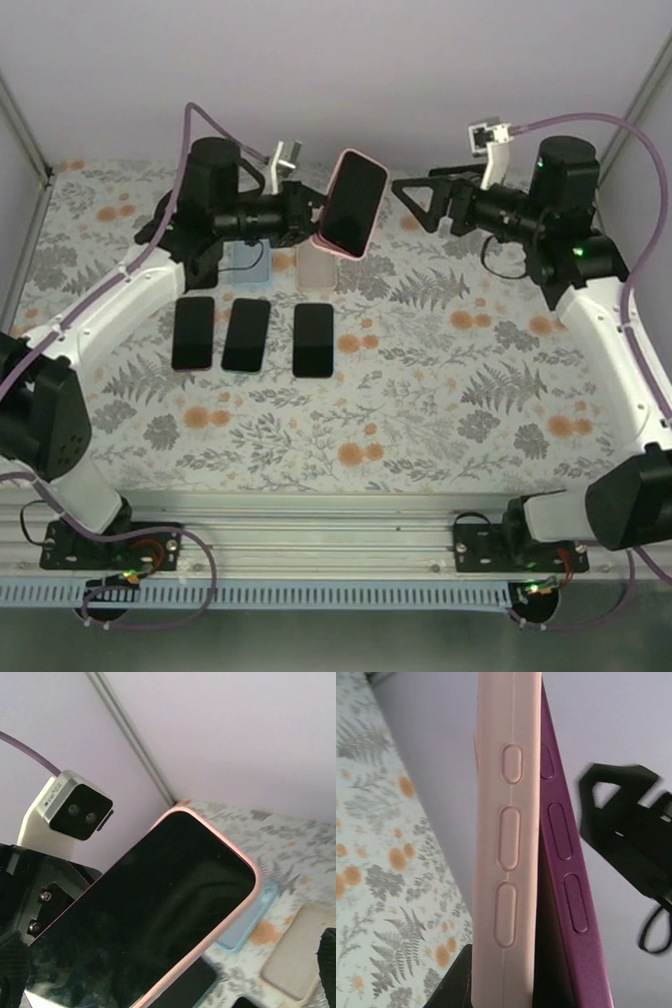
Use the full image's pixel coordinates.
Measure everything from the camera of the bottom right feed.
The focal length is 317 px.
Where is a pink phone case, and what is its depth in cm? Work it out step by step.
Pixel: (506, 840)
Opposite edges: (476, 846), (538, 847)
Size in the image = √((538 − 476)² + (847 − 846)²) = 62 px
True size ≈ 1.2 cm
Distance = focal length × true size / size in the image = 317 × 1.2 / 62 = 6.1 cm
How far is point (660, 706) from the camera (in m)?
0.556
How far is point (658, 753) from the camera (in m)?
0.577
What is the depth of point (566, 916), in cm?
6.9
